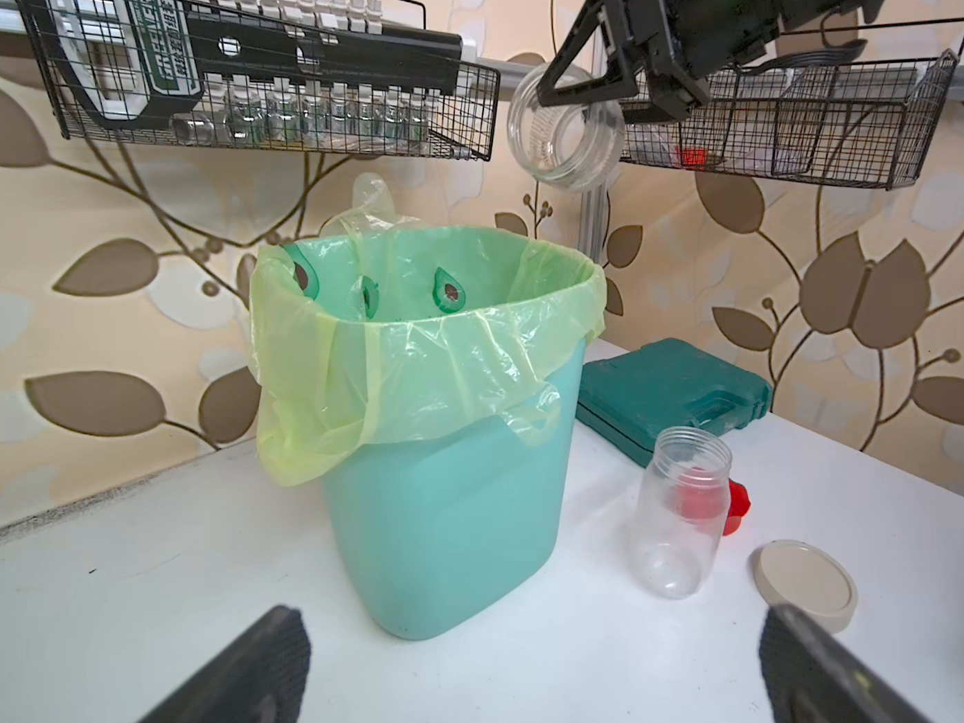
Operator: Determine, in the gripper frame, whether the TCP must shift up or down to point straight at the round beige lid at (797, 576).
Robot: Down
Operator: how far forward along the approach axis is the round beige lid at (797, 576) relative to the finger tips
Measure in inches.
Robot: About 9 in
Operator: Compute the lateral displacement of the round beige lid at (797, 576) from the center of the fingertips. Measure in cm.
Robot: Right by 24 cm
